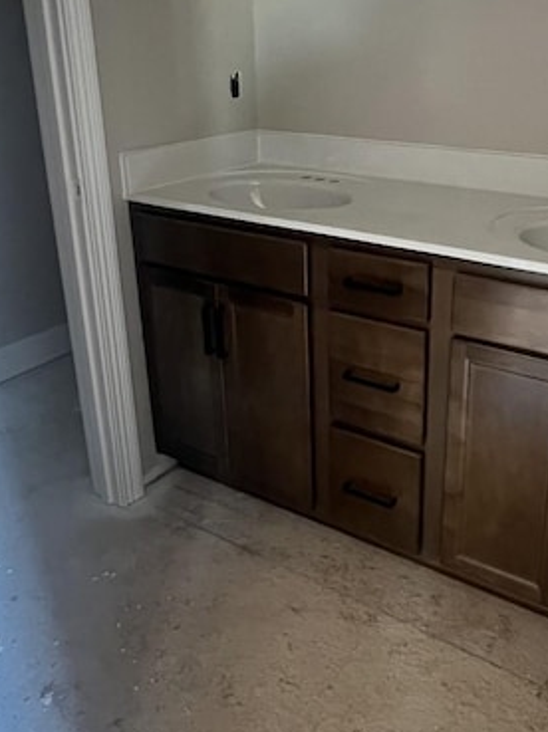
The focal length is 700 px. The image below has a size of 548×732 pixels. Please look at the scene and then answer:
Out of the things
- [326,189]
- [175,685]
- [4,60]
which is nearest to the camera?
[175,685]

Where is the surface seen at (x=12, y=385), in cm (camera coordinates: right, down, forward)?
(-100, 4, 299)

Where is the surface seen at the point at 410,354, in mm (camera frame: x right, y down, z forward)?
(319, -38, 1592)

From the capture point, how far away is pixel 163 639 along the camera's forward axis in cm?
174

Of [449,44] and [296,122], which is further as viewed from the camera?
[296,122]

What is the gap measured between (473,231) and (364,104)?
2.38 ft

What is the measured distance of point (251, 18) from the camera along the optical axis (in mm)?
2123

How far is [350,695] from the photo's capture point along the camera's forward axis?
5.09 ft

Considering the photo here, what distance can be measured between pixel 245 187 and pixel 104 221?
416 mm

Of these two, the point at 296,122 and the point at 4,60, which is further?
the point at 4,60

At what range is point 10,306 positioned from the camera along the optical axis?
301 centimetres

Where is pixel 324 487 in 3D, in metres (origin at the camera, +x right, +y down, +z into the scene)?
(0.15, 0.30, 1.93)

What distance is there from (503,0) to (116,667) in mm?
1834

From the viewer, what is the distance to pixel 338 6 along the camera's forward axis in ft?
6.35

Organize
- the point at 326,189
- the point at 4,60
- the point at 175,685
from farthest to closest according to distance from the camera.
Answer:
1. the point at 4,60
2. the point at 326,189
3. the point at 175,685

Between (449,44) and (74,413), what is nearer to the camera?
(449,44)

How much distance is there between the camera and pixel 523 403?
146 cm

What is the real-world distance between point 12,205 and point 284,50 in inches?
54.2

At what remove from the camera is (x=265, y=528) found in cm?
204

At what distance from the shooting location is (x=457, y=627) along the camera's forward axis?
5.47 ft

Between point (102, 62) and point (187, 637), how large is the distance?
139 cm

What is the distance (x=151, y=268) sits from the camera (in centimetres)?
200

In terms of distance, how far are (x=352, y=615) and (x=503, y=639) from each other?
13.6 inches
